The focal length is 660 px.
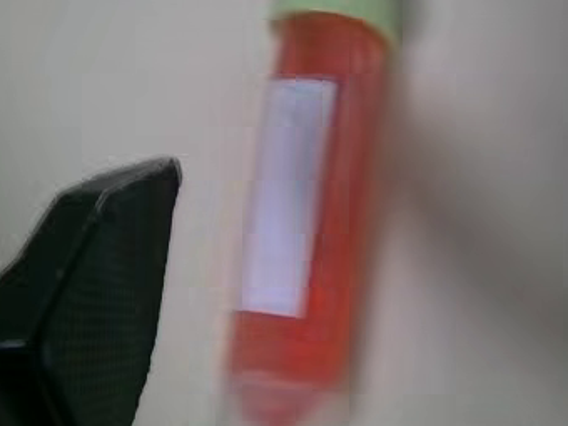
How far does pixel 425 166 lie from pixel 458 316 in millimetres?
39

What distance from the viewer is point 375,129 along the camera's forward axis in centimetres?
17.0

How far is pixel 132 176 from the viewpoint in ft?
0.284

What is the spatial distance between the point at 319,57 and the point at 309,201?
0.035 meters

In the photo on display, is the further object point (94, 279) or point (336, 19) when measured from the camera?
point (336, 19)

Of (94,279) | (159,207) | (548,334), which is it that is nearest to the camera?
(94,279)

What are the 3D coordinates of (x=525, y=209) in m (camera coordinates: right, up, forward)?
(0.061, 0.001, 0.163)

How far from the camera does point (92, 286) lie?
2.89 inches

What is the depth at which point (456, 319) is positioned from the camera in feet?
0.529

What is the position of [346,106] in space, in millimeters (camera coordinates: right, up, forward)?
(16, 26, 161)

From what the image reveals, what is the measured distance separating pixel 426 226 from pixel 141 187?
0.097 m

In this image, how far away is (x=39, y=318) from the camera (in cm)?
6.5

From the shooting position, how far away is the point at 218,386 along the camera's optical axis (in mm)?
168

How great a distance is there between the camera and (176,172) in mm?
105

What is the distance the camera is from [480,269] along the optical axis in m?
0.163

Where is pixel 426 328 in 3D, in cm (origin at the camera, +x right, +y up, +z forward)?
(3.5, -2.8, 16.2)

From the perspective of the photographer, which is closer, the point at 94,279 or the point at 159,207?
the point at 94,279

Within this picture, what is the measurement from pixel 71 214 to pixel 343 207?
0.307 feet

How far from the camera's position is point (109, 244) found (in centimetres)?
7.7

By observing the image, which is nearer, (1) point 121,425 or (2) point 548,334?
(1) point 121,425

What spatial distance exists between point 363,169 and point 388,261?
24mm

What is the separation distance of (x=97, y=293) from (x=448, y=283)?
4.26 inches

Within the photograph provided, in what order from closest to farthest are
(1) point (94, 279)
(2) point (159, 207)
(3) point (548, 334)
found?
(1) point (94, 279)
(2) point (159, 207)
(3) point (548, 334)
